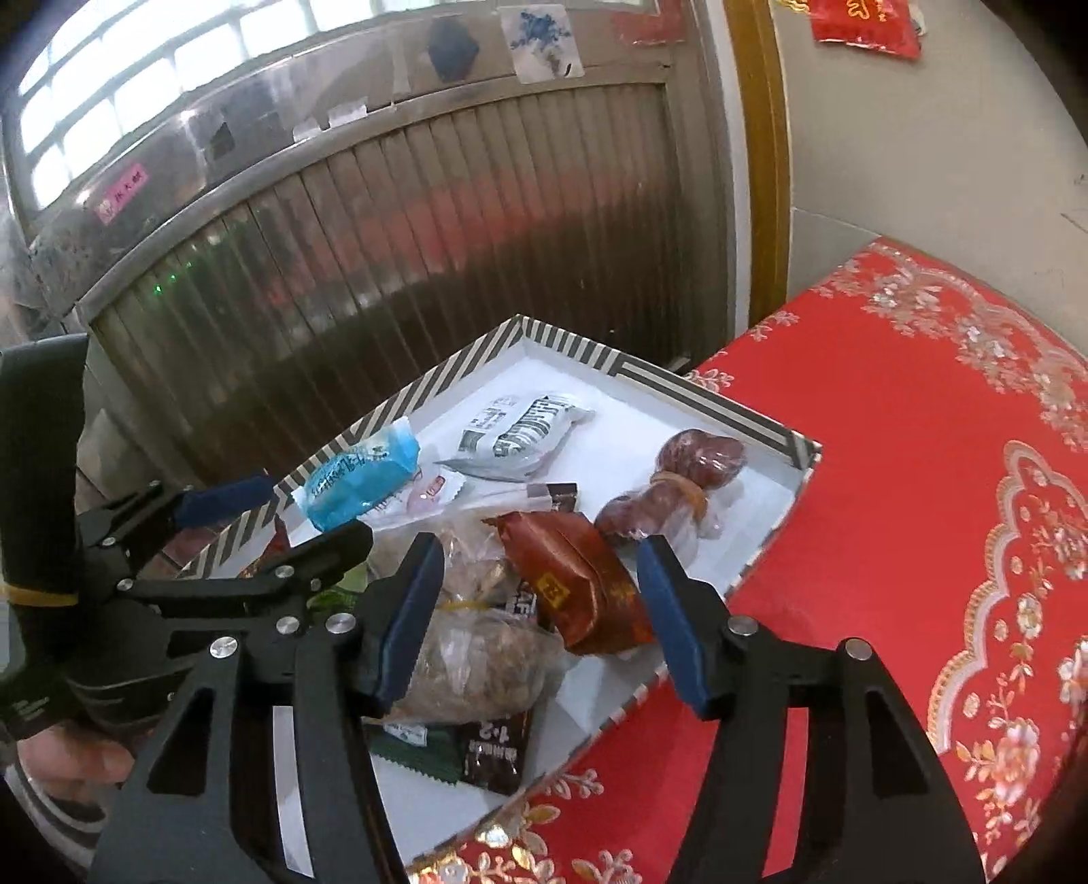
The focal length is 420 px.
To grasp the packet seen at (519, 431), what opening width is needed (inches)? About 2.6 in across.
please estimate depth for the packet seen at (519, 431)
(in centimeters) The depth is 22.4 cm.
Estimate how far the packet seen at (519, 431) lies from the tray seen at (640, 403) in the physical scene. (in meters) Around 0.074 m, point to point.
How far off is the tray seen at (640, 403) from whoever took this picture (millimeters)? It's about 241 mm away.
